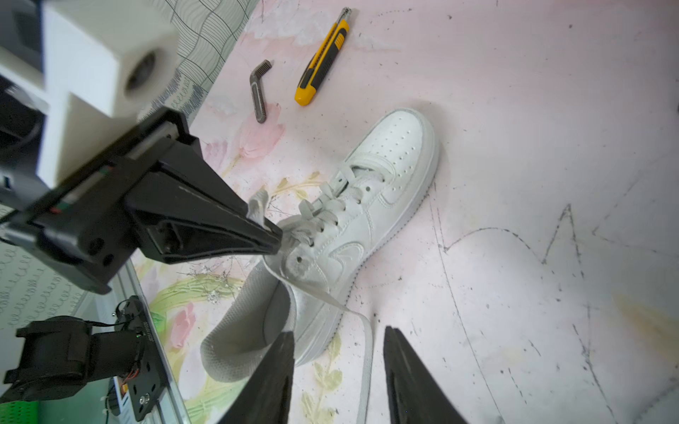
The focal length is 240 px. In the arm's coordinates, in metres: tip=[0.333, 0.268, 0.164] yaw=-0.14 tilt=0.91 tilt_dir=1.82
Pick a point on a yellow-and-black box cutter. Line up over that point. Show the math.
Yellow-and-black box cutter: at (324, 60)
Where the gripper would land: (409, 320)
Offset right in the picture ≈ -0.089 m
Offset up in the picture ≈ 0.336 m
Picture right, in the arm's axes = (cos(yaw), sin(yaw)) = (cos(-0.14), sin(-0.14)) = (0.990, -0.140)
Picture up, in the arm's axes = (-sin(yaw), cos(yaw)) = (0.140, 0.990)
Move = offset right × picture right + offset up × picture up = -0.089 × (0.990, -0.140) + 0.336 × (0.140, 0.990) = (-0.041, 0.345) m
New position = tip + move = (0.333, 0.268) + (-0.041, 0.345) = (0.292, 0.613) m
Distance to move = √((-0.041)² + 0.345²) = 0.347 m
Lined up before the move (within 0.02 m)? 0.347 ≥ 0.02, so no
